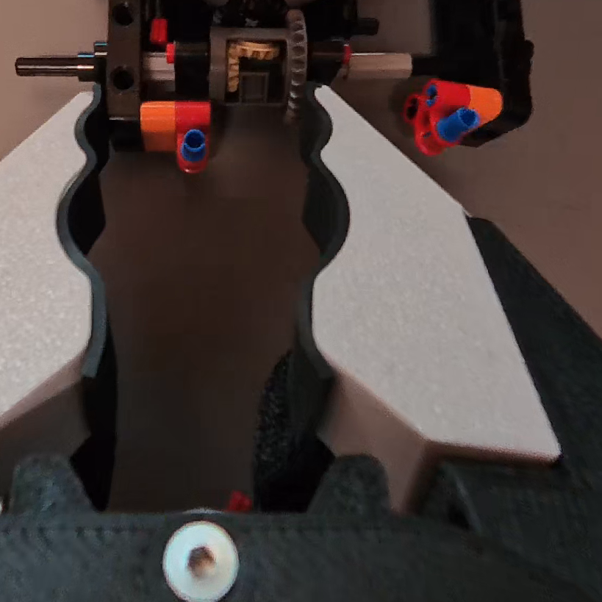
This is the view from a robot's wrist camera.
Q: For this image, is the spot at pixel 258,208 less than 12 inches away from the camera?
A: yes
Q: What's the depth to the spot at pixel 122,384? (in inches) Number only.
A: 5.7
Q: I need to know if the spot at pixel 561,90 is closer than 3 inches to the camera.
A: no
